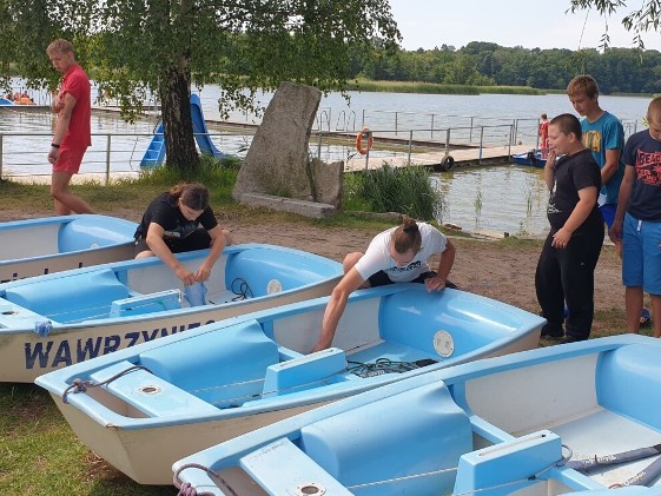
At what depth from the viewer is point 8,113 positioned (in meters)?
36.2

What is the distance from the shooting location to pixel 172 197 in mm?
5784

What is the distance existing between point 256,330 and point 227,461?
1.48m

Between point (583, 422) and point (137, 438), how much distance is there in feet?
6.96

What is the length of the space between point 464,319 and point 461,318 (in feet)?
0.08

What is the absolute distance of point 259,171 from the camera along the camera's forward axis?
11.4 m

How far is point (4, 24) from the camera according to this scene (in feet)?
33.6

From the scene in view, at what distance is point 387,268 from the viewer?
4865mm

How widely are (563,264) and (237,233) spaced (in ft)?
15.8

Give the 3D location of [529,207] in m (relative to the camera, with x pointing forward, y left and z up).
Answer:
(16.11, -3.84, 0.77)

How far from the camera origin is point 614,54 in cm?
685

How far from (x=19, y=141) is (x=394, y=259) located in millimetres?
22184

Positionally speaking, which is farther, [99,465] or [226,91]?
[226,91]

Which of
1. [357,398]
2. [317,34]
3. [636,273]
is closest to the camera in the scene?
[357,398]

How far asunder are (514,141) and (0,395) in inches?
990

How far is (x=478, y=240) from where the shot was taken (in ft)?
33.7

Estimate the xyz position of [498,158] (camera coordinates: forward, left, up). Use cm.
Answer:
(2382, -481, 255)

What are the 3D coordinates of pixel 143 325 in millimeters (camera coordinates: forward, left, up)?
(4728, 1025, -423)

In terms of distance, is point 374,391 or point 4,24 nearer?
point 374,391

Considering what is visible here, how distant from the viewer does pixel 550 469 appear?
331 cm

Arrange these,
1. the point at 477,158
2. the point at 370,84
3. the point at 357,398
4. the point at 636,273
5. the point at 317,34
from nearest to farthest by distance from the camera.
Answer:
the point at 357,398 → the point at 636,273 → the point at 317,34 → the point at 477,158 → the point at 370,84

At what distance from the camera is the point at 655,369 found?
405 centimetres
